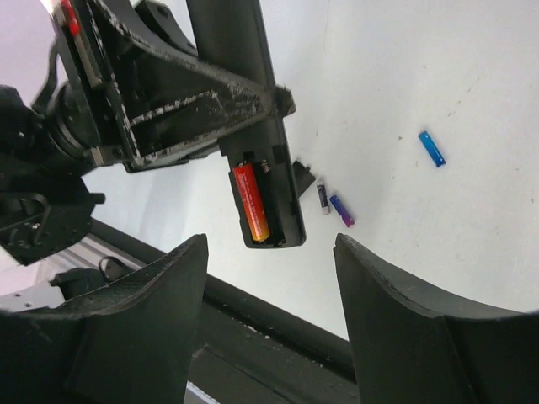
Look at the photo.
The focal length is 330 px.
> Reading the image from left to right, which do you come to first, the blue battery @ (x=425, y=138) or the red-orange battery @ (x=244, y=172)?
1: the blue battery
2: the red-orange battery
2
> If you widened the canvas to add room next to the red-orange battery @ (x=244, y=172) on the side away from the blue battery @ (x=425, y=138), which edge would you extend, right or left?
1: left
2: right
1
